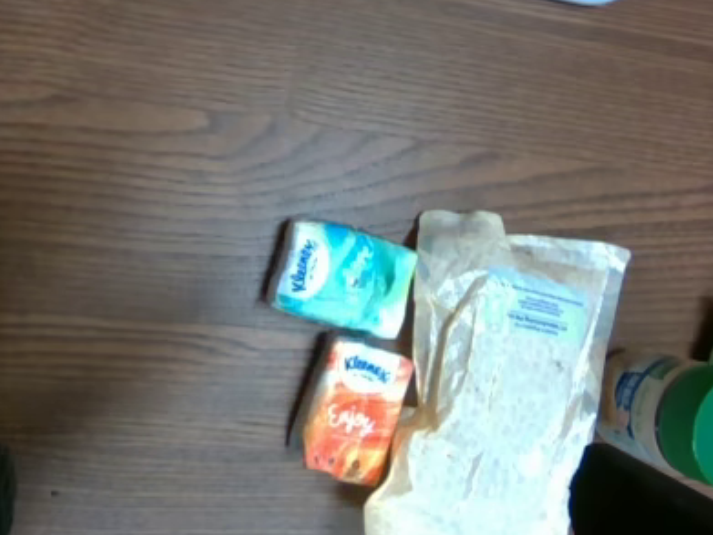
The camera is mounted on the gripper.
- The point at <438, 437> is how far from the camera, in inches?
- ~13in
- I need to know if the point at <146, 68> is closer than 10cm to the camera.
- No
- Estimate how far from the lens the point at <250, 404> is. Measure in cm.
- ~34cm
